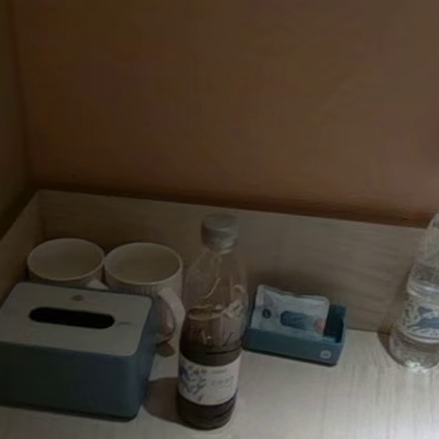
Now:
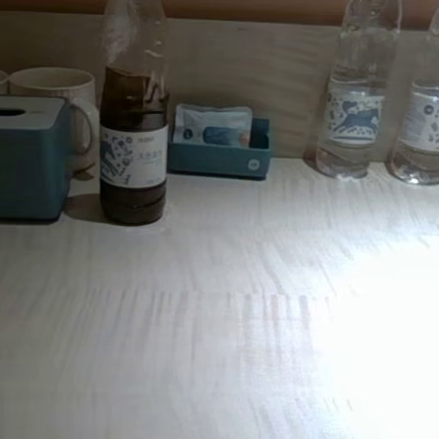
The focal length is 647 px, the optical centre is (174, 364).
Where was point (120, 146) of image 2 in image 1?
[195, 373]
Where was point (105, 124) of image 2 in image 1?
[185, 351]
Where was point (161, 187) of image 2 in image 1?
[230, 402]
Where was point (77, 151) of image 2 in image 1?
[162, 331]
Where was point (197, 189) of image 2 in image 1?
[269, 376]
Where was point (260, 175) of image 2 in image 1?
[331, 362]
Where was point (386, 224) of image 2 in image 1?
out of view
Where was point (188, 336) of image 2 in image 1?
out of view
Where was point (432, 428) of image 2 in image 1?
out of view
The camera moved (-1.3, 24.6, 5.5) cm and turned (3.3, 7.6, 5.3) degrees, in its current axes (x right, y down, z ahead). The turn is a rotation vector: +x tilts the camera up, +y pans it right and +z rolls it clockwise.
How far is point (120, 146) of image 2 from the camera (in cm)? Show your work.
Same point in image 1: (195, 373)
Lens distortion: small
With the camera's turn undone = (195, 373) rotated by (-3.3, -7.6, -5.3) degrees = (111, 412)
Parallax in y = 412 − 146 = 266 px
Pixels from centre = 412 − 364 = 48 px
Depth = (focal length × move down − pixels from centre × move ahead) ÷ parallax = (647 × 24.6 − 48 × 5.5) ÷ 266 = (15916.2 − 264) ÷ 266 = 15652.2 ÷ 266 = 58.8 cm
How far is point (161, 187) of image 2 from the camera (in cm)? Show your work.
Same point in image 1: (230, 402)
Lens distortion: small
With the camera's turn undone = (230, 402) rotated by (-3.3, -7.6, -5.3) degrees = (149, 438)
Parallax in y = 438 − 187 = 251 px
Pixels from centre = 438 − 364 = 74 px
Depth = (focal length × move down − pixels from centre × move ahead) ÷ parallax = (647 × 24.6 − 74 × 5.5) ÷ 251 = (15916.2 − 407) ÷ 251 = 15509.2 ÷ 251 = 61.8 cm
